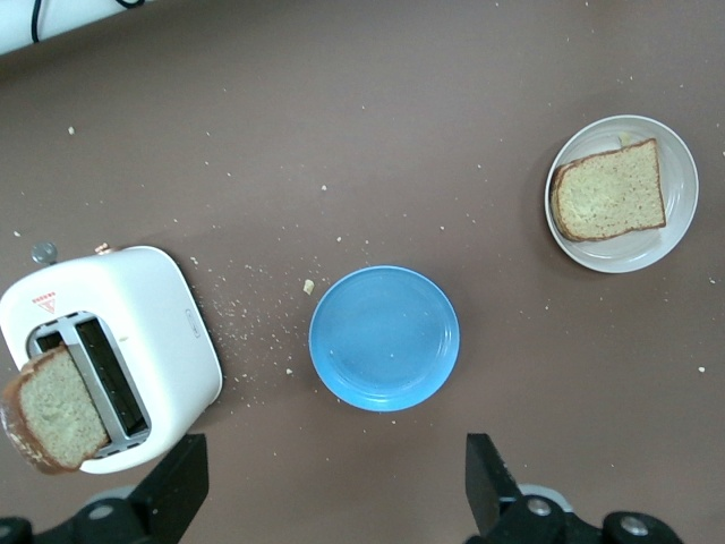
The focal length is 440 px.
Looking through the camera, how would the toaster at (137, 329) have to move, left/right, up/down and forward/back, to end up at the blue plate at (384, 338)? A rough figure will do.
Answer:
Right 25 centimetres, then down 3 centimetres, then forward 16 centimetres.
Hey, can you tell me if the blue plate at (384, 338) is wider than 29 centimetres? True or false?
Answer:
False.
